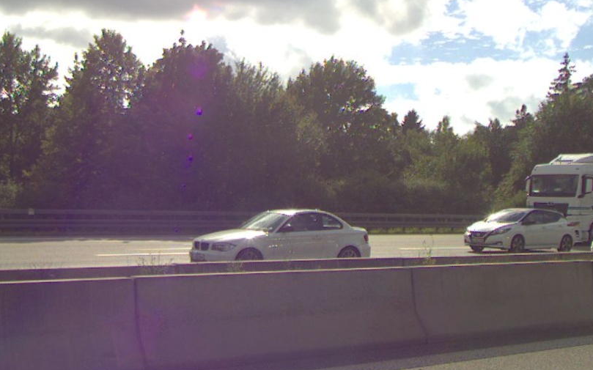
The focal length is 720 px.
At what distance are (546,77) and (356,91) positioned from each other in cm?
3042

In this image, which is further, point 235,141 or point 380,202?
point 380,202

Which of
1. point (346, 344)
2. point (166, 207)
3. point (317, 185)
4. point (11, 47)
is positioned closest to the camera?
point (346, 344)

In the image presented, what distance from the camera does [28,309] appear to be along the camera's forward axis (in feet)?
18.6

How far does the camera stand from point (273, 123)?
47.0 metres

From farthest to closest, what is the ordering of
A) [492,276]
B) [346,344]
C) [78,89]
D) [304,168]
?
1. [304,168]
2. [78,89]
3. [492,276]
4. [346,344]

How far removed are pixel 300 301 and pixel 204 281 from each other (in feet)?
3.75

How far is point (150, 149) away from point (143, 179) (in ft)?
7.91

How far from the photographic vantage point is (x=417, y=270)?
8600mm

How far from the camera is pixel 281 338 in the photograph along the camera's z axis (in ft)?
23.1

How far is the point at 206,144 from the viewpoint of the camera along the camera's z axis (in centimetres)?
4178

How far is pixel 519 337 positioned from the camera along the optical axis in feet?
28.5

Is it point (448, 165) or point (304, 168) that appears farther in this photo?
point (448, 165)

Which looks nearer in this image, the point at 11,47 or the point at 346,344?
the point at 346,344

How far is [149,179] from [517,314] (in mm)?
31959

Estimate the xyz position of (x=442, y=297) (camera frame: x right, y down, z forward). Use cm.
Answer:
(166, 127, 880)

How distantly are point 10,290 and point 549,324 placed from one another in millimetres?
6862

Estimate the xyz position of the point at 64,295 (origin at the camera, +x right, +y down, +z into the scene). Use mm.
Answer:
(-1945, 890, 5816)

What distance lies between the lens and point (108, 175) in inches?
1460

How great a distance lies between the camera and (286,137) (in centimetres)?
4661

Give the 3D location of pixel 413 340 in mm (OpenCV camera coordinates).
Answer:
(1237, 1627, 8113)

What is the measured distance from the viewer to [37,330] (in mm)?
5605

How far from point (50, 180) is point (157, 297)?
2970cm
